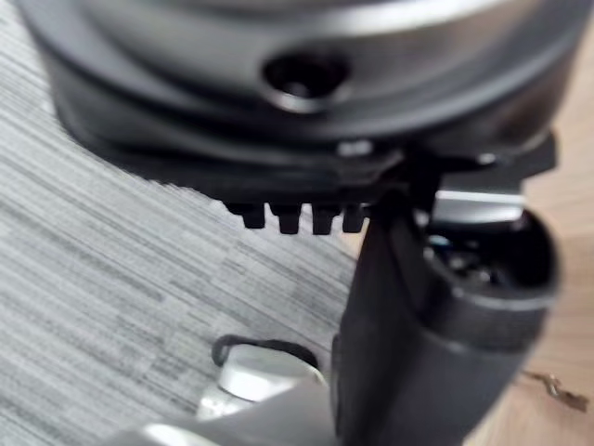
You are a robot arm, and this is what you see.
Report the depth value at pixel 225,258.
58.3 cm.

How far from the camera would you say pixel 139,414 is?
49.4 cm.

I'd like the distance from the camera to pixel 553,216.
23.8 cm.

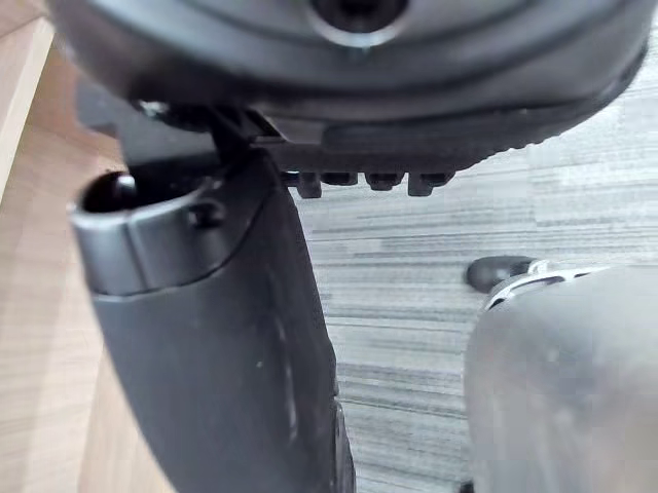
Report the depth value at pixel 353,290.
67.4 cm.

How far from the camera would you say pixel 391,237 is?
66.5 cm.

I'd like the distance from the camera to pixel 250,220.
5.6 cm.

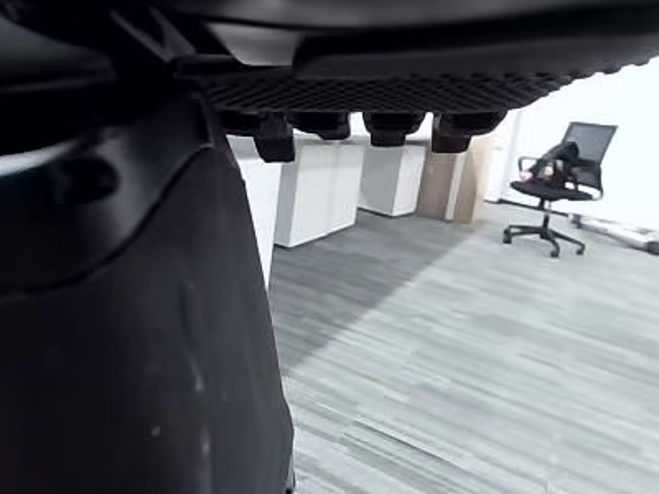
Report the depth value at pixel 211,379.
6.0 cm.

How far from the camera would you say pixel 243,381 is?
6.7 cm.

I'd like the distance from the camera to pixel 440,476.
125.2 cm.

